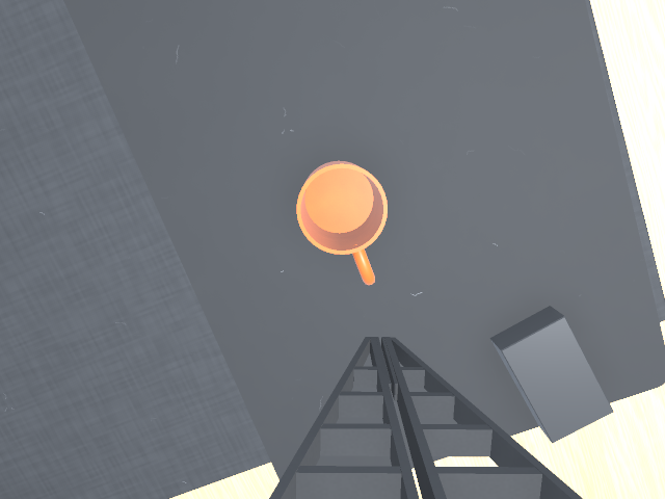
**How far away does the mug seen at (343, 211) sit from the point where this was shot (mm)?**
416 mm.

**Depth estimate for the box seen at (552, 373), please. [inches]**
16.7 in.

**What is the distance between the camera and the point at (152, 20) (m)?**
0.384 m.

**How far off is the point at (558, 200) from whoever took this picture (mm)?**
420 mm.

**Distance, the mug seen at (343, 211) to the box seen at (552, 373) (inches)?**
9.3 in.

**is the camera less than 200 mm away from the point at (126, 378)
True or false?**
False.

